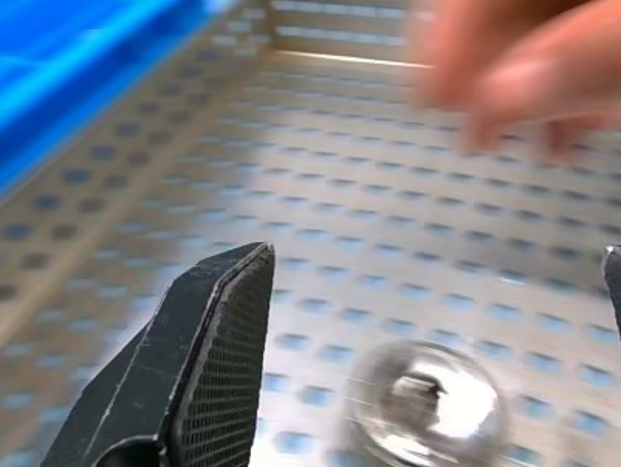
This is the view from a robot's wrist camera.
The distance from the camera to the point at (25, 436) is 19 cm.
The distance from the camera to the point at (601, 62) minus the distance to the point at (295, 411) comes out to -7 cm.
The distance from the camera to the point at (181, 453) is 6 cm.
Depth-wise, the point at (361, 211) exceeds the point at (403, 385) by 6 cm.
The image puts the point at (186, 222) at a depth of 25 cm.
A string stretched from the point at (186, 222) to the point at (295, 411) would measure 10 cm.
